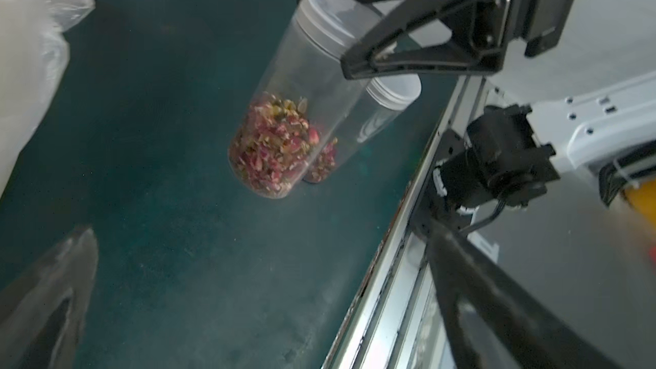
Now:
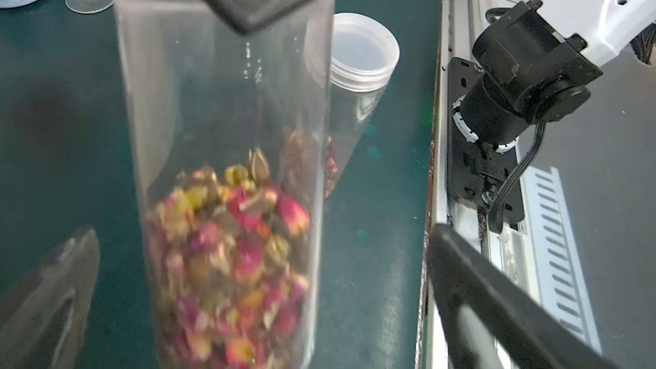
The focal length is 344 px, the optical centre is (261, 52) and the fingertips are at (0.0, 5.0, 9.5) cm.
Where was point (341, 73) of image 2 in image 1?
[376, 86]
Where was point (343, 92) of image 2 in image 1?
[367, 104]
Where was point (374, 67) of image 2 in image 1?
[399, 93]
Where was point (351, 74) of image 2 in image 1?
[382, 89]
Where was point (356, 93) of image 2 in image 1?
[378, 106]
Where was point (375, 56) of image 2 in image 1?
[402, 86]
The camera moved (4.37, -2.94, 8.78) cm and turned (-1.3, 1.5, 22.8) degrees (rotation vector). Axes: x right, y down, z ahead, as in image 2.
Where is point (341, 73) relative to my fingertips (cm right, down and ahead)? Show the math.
Same point in image 1: (376, 86)
Lens distortion: small
With the camera's turn undone = (376, 86) rotated by (1.3, -1.5, -22.8) degrees = (369, 33)
Shift in y = 33 − 73 = -40 px
Pixels from centre = 33 − 52 = -19 px
Depth = (focal length × move down − pixels from centre × move ahead) / shift = (344 × (-2.94) − (-19) × 8.78) / (-40) = (-1011.36 − (-166.82)) / (-40) = -844.54 / (-40) = 21.1 cm
Right of the camera = (x − centre x) × depth / focal length = (341 − 261) × 21.1 / 344 = 4.9 cm
Down from the camera = (y − centre y) × depth / focal length = (73 − 52) × 21.1 / 344 = 1.3 cm
From the fingertips = (right, down, depth) − fingertips = (4.9, 1.3, 21.1) − (0.0, 5.0, 9.5) = (4.9, -3.7, 11.6) cm
Between the fingers? no
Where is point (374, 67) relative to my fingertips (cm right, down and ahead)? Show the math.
Same point in image 1: (399, 93)
Lens distortion: small, but non-square pixels can throw off triangulation
Depth ≈ 21.7 cm
Right of the camera = (x − centre x) × depth / focal length = (374 − 261) × 21.7 / 344 = 7.1 cm
Down from the camera = (y − centre y) × depth / focal length = (67 − 52) × 21.7 / 344 = 0.9 cm
From the fingertips = (right, down, depth) − fingertips = (7.1, 0.9, 21.7) − (0.0, 5.0, 9.5) = (7.1, -4.1, 12.2) cm
Between the fingers? no
